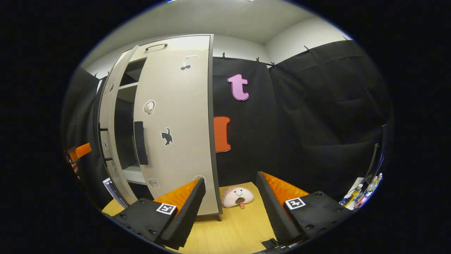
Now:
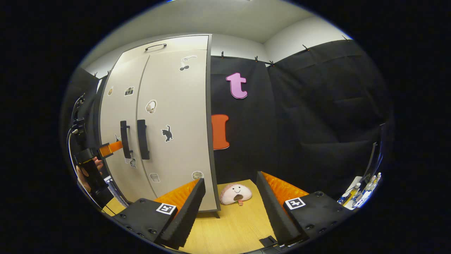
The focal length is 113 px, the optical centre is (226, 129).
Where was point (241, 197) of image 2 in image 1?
[242, 199]
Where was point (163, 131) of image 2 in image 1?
[162, 134]
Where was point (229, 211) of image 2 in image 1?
[231, 214]
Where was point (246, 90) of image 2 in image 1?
[248, 92]
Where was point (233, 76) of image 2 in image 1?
[235, 78]
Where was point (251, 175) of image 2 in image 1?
[253, 177]
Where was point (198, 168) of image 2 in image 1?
[199, 172]
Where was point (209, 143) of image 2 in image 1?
[211, 146]
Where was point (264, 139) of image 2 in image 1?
[266, 142]
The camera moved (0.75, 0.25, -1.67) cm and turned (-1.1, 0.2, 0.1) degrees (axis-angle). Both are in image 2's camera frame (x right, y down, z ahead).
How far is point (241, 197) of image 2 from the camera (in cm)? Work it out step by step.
Same point in image 1: (242, 199)
Lens distortion: too large to triangulate
Depth ≈ 64.9 cm
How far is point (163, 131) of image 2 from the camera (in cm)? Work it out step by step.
Same point in image 1: (162, 134)
Lens distortion: too large to triangulate
Depth ≈ 33.8 cm
